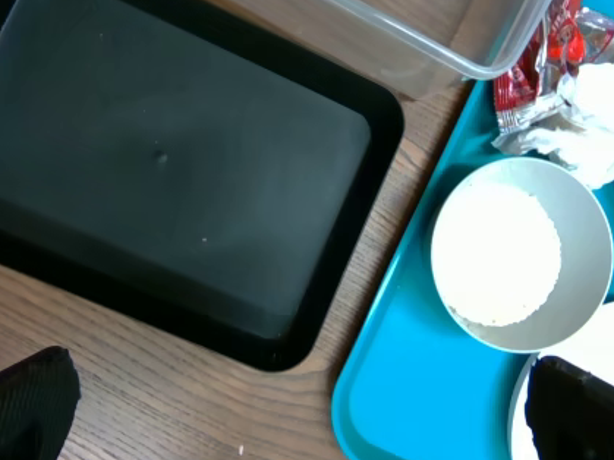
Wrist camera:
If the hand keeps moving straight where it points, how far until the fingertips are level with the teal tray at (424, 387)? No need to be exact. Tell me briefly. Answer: About 17 cm.
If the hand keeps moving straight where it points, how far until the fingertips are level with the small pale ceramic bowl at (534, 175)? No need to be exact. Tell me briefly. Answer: About 22 cm.
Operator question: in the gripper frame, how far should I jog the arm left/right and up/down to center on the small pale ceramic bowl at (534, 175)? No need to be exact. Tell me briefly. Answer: It's 15 cm right and 5 cm down.
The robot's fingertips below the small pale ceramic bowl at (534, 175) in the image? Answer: Yes.
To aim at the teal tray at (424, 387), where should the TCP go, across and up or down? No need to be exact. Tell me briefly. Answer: Just 8 cm right and 19 cm down.
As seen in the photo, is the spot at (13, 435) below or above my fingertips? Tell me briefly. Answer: The spot at (13, 435) appears below the fingertips in the photo.
